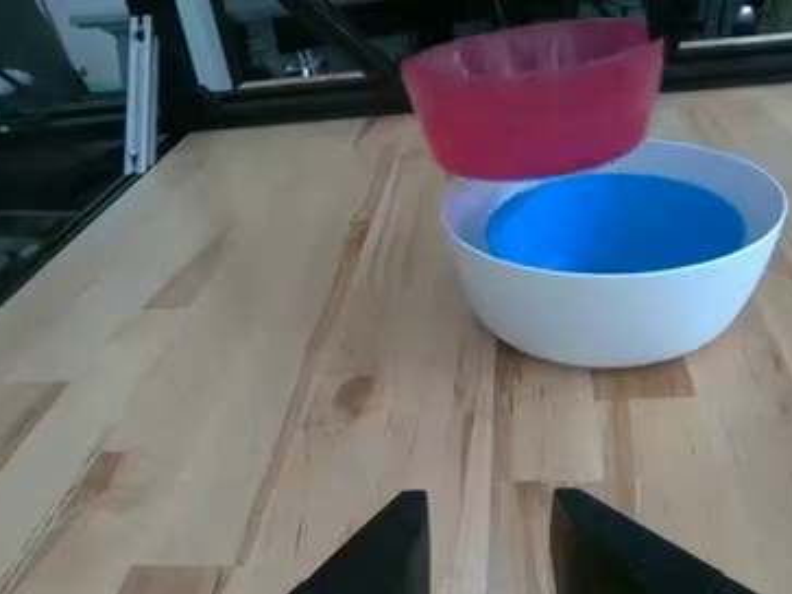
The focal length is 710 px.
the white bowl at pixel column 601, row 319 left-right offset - 6 cm to the right
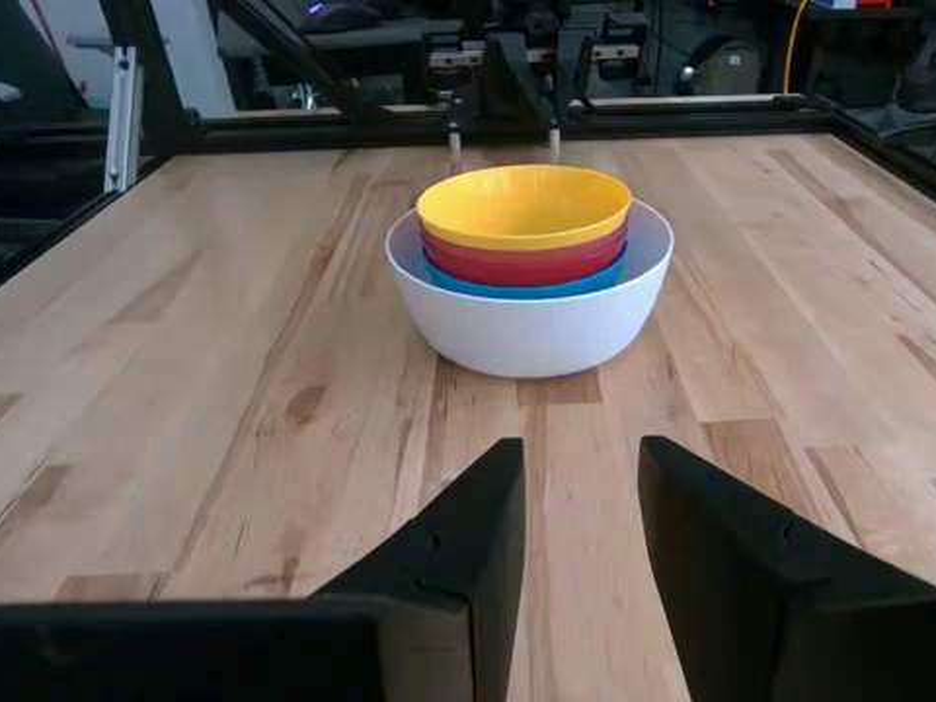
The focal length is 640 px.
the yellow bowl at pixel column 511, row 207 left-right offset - 2 cm to the left
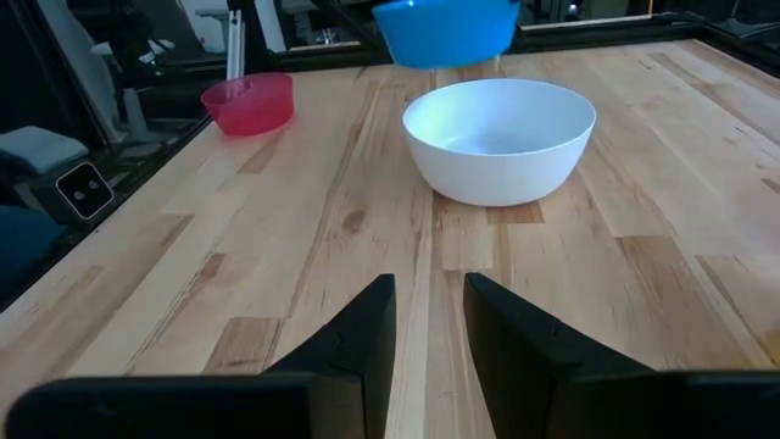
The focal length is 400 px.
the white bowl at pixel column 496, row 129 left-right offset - 9 cm to the right
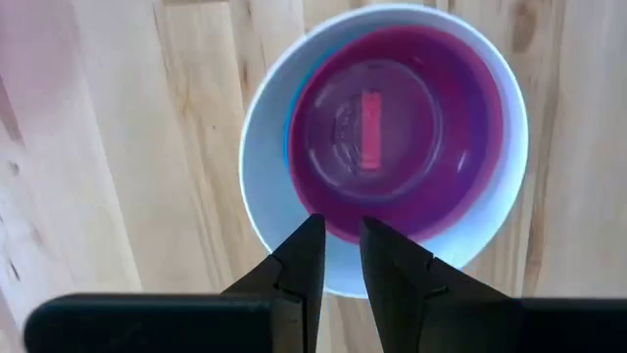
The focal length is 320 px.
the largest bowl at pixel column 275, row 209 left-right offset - 3 cm to the left
